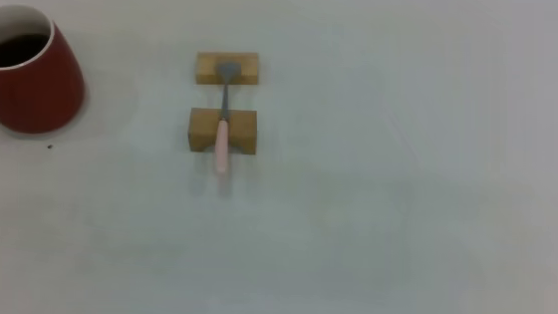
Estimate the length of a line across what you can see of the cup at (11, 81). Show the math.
Real size ≈ 10.9 cm
Endpoints: (8, 128), (18, 4)
Size in pixels = √((18 − 8)² + (128 − 4)²) = 124 px
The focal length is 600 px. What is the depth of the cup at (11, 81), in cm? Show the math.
Distance = focal length × real size / size in pixels = 600 × 10.9 / 124 = 52.7 cm
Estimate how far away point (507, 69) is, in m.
0.615
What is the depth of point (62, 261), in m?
0.510
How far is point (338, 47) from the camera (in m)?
0.626
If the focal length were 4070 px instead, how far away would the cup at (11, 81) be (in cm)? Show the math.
Distance = focal length × real size / size in pixels = 4070 × 10.9 / 124 = 357.8 cm
